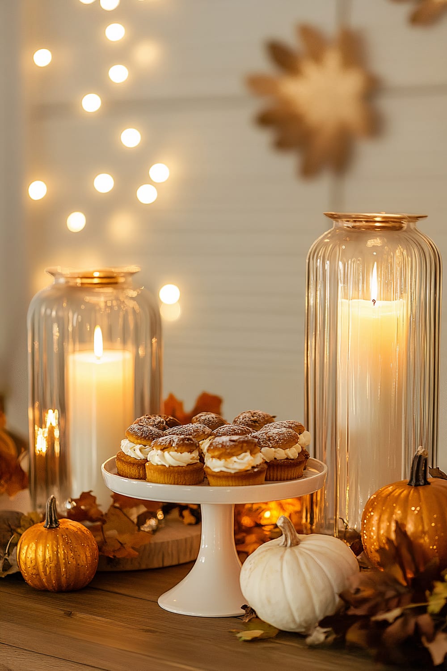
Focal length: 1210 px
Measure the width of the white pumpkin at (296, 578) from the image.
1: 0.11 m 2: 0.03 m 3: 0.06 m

1

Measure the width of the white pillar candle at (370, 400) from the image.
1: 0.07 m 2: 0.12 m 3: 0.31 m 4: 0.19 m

1

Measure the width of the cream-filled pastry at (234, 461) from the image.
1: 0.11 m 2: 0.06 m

2

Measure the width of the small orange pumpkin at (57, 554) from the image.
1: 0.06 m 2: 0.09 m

2

